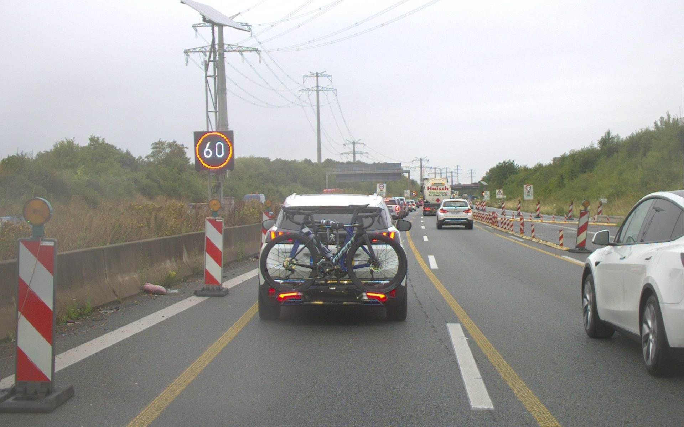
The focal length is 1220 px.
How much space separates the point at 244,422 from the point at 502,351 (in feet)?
14.9

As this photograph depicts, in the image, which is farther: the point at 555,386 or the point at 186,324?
the point at 186,324

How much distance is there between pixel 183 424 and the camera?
26.8ft

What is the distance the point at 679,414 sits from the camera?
28.5ft

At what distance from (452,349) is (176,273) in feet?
31.3

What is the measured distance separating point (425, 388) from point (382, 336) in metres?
3.62

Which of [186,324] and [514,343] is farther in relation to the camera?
[186,324]

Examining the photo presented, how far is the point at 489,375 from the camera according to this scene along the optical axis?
1050 cm

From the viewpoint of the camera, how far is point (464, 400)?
9203 mm

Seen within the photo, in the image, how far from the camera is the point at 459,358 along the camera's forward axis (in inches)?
459

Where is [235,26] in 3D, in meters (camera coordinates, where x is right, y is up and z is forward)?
(-3.07, 5.34, 35.79)

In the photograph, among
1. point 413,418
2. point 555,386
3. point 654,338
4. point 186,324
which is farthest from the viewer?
point 186,324

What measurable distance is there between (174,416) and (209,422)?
0.44 m

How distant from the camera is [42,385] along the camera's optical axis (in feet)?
28.7

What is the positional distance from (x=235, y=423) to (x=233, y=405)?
2.21ft

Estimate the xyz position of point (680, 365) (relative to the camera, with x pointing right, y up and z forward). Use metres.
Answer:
(2.71, -1.24, 9.72)

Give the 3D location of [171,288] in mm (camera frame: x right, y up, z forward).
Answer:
(-2595, -1218, 18822)

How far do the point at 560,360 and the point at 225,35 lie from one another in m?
25.1

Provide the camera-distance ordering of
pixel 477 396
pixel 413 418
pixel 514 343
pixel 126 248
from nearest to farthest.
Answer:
pixel 413 418 < pixel 477 396 < pixel 514 343 < pixel 126 248

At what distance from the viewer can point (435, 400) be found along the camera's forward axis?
924 centimetres

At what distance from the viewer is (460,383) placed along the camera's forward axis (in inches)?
396

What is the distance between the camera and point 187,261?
22.3 metres

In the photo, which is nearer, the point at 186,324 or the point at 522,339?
the point at 522,339
